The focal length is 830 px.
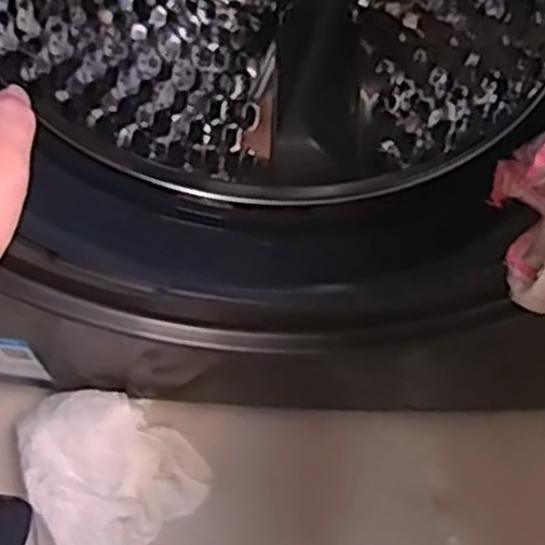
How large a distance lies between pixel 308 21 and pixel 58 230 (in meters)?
0.363

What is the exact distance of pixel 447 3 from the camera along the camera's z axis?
82.2 centimetres

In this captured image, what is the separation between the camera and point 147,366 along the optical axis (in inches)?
33.89

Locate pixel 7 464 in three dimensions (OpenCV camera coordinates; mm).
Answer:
(-273, 198, 849)

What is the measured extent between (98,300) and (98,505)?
9.11 inches

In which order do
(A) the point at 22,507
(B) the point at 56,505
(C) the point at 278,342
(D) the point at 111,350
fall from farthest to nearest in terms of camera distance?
(D) the point at 111,350
(B) the point at 56,505
(C) the point at 278,342
(A) the point at 22,507

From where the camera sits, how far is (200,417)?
87.9 centimetres

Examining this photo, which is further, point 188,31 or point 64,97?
point 188,31

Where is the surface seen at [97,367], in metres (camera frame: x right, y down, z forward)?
(-0.180, 0.098, 0.853)

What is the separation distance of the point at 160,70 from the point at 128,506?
0.421m

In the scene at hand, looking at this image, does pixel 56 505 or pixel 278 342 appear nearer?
pixel 278 342

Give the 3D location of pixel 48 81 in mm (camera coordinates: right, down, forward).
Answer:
(-191, -162, 725)

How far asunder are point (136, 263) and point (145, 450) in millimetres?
273

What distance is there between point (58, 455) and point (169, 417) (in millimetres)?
131

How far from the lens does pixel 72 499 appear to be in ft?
2.526

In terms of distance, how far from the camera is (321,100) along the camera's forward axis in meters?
0.796

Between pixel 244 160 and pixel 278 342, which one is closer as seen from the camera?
pixel 278 342

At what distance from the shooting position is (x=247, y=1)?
87.9 cm

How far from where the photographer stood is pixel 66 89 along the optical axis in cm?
73.6

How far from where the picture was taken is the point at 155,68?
2.660 feet

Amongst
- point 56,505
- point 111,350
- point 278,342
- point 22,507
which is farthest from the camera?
point 111,350

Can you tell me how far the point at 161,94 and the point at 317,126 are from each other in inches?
5.92

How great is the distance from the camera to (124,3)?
0.819m
